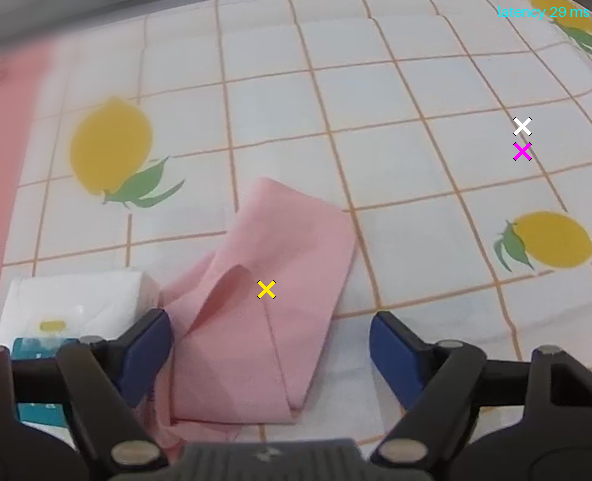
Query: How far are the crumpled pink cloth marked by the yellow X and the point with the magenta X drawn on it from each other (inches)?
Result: 5.4
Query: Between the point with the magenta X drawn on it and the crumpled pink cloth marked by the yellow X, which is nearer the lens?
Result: crumpled pink cloth marked by the yellow X
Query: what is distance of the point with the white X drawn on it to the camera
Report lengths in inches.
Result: 8.1
